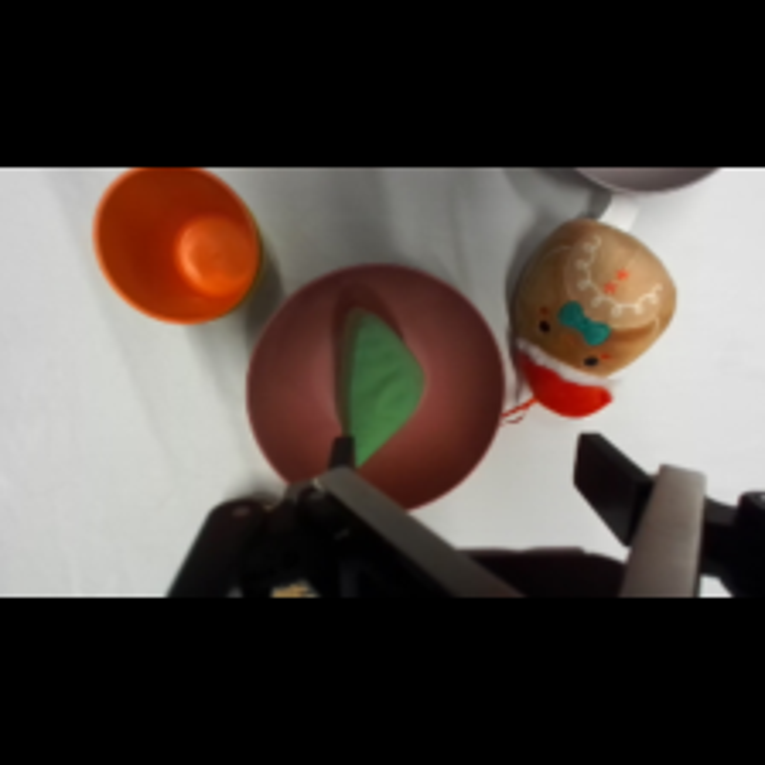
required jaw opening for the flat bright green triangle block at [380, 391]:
0.062 m
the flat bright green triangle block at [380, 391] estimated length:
0.097 m
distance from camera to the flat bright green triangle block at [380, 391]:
0.312 m
